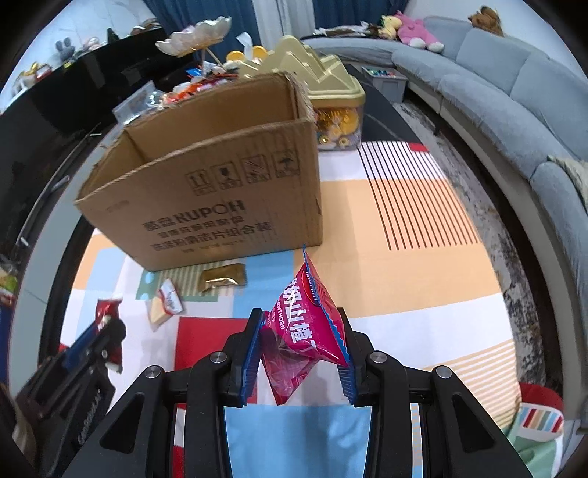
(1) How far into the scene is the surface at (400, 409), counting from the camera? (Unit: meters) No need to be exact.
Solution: Roughly 0.05m
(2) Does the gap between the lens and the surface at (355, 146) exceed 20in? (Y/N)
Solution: N
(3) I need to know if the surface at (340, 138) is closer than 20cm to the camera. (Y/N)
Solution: N
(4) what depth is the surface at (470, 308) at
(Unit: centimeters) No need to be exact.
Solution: Roughly 19cm
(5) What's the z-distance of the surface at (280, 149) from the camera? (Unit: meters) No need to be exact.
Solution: Roughly 0.14m
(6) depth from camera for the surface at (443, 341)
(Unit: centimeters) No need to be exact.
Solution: Roughly 18cm
